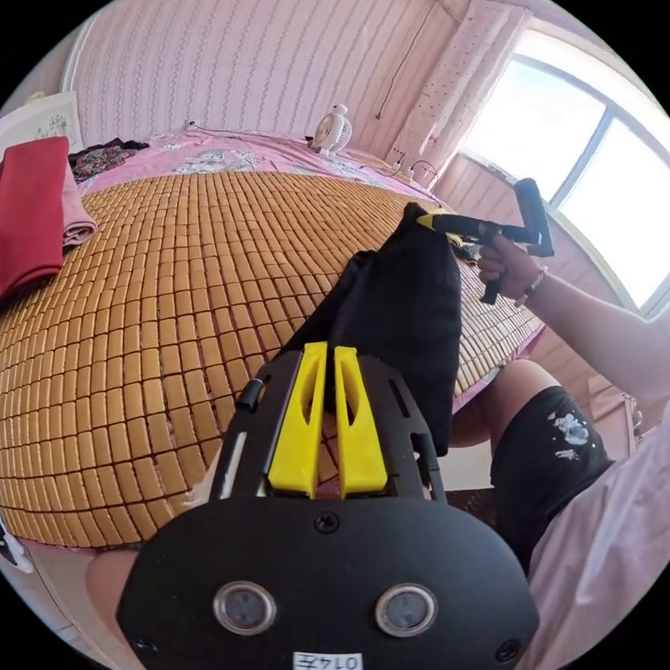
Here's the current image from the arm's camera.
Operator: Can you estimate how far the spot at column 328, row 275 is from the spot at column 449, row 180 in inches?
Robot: Approx. 67 in.
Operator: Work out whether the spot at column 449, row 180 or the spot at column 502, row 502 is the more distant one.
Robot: The spot at column 449, row 180.
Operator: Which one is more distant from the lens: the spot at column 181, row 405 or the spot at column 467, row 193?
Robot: The spot at column 467, row 193.
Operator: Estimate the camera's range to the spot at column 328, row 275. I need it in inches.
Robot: Approx. 14 in.
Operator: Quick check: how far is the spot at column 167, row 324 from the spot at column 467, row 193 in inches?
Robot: Approx. 73 in.
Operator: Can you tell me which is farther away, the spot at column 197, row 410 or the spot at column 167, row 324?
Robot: The spot at column 167, row 324.
